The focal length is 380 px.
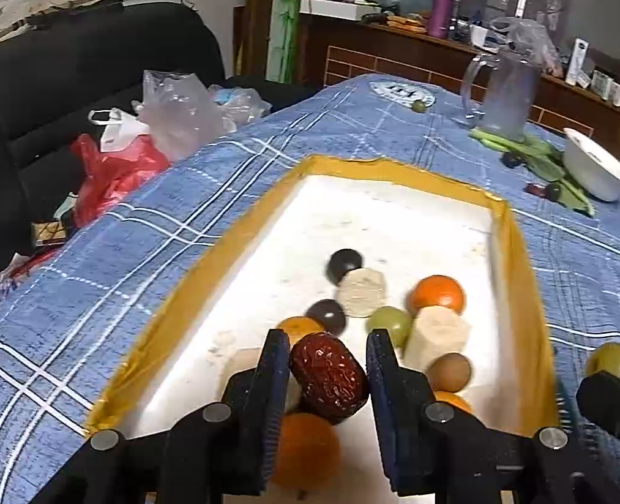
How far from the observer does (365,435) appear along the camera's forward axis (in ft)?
0.565

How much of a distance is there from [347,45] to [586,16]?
901mm

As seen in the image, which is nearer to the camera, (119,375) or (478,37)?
(119,375)

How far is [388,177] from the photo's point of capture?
0.324 m

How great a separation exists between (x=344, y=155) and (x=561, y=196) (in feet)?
0.983

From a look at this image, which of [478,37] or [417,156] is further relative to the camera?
[478,37]

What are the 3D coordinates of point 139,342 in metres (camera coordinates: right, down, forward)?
(-0.078, 0.041, 0.156)

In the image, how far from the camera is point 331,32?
1186 millimetres

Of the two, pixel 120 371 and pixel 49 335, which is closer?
pixel 120 371

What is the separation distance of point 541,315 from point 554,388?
5.2 centimetres

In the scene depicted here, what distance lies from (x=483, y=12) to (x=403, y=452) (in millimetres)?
1438

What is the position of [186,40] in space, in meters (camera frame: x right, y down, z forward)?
(-0.423, -0.701, 1.069)

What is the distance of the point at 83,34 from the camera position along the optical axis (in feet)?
2.512

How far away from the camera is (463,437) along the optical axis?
68 millimetres

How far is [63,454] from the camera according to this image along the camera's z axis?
0.422 feet

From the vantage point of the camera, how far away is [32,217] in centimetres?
65.7

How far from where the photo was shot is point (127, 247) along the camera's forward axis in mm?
245

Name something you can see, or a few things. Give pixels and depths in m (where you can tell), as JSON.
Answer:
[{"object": "yellow-rimmed white tray", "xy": [391, 168], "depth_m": 0.320}, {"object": "glass jug", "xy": [506, 99]}, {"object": "white bowl", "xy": [598, 165], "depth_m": 0.390}, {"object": "green grape", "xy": [390, 321]}, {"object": "wrinkled red date", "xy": [328, 376], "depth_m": 0.112}]
